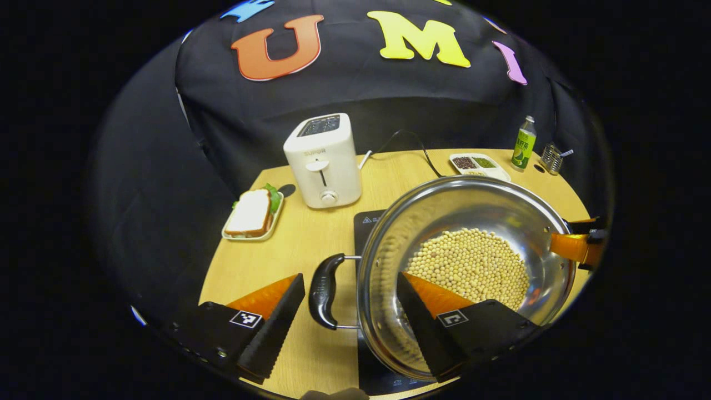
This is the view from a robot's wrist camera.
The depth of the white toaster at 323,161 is 28.0 cm.
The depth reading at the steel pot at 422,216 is 19.3 cm.
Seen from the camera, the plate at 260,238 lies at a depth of 31.1 cm.
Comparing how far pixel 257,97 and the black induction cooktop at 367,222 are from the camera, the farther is pixel 257,97.
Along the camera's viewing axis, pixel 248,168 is 58.0 cm out.
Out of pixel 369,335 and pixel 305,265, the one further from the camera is pixel 305,265.
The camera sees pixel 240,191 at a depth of 66.4 cm.
